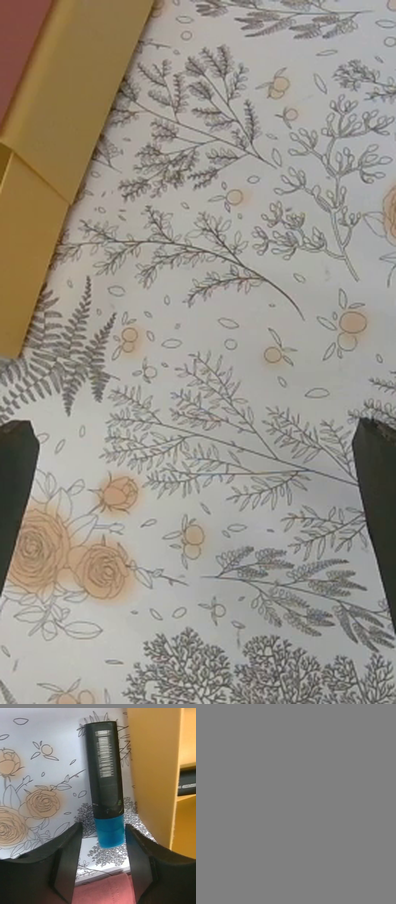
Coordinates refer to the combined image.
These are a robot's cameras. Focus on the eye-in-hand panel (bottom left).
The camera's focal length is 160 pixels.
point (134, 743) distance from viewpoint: 12.0 cm.
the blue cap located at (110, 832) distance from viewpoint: 14.0 cm.
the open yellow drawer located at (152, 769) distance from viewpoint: 9.9 cm.
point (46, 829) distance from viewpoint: 14.7 cm.
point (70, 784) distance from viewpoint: 13.4 cm.
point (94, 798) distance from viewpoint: 13.1 cm.
